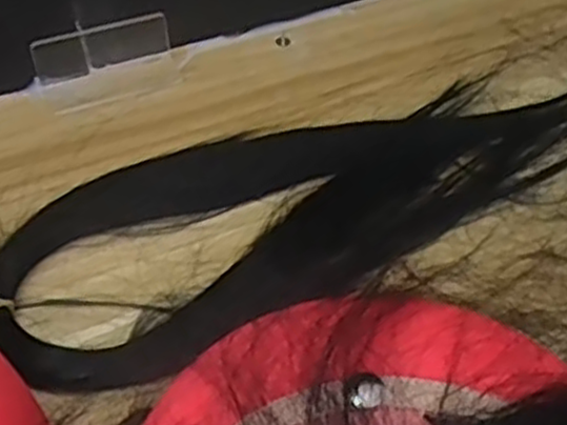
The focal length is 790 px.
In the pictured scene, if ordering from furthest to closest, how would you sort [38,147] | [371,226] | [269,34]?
[269,34], [38,147], [371,226]

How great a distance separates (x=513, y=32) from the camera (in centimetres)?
51.6

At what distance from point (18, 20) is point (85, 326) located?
0.203 meters

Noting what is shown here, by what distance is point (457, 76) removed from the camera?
1.520 feet

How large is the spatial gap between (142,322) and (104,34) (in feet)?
0.652

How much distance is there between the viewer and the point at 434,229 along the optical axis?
1.274 ft

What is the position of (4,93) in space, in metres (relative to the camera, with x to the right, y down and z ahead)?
(-0.164, -0.070, 0.463)

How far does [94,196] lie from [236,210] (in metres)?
0.075

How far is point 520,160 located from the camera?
42.5 centimetres

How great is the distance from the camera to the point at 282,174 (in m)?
0.412

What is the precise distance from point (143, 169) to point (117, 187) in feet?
0.060

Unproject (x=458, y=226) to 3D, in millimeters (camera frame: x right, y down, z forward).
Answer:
(86, 7, 390)

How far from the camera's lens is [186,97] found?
466mm

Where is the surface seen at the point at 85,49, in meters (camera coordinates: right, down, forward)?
(-0.117, -0.096, 0.465)

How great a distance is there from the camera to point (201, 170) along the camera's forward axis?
16.46 inches

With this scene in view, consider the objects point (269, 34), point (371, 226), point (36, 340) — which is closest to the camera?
point (36, 340)

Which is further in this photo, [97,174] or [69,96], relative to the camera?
[69,96]

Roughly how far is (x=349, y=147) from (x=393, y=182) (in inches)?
1.27

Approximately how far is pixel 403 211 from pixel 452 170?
43 millimetres

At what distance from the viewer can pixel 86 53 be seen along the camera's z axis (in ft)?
1.532

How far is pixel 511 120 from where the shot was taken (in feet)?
1.470

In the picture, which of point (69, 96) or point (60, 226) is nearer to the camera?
point (60, 226)

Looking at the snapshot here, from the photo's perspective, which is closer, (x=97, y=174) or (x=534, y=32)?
(x=97, y=174)
